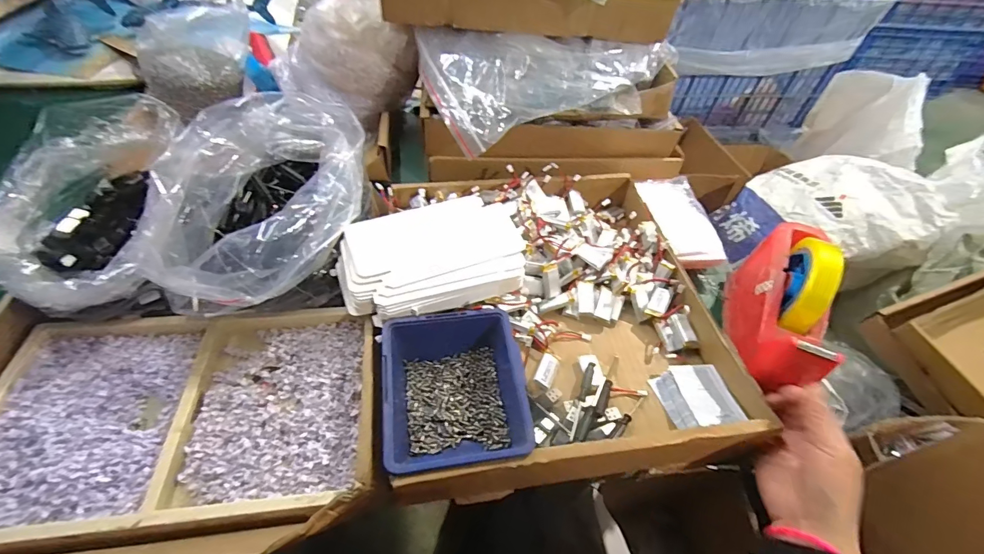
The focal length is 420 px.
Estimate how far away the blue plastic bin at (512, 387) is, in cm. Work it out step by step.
Edges: (457, 311), (457, 467)
Actual span: about 14.4 cm
Apparent span = 467 - 311 = 156 px
Distance = focal length * actual span / apparent span = 420 * 14.4 / 156 = 38.8 cm
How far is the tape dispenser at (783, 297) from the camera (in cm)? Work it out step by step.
Edges: (781, 223), (781, 388)
Actual span: about 17.2 cm
Apparent span = 388 - 223 = 165 px
Distance = focal length * actual span / apparent span = 420 * 17.2 / 165 = 43.8 cm
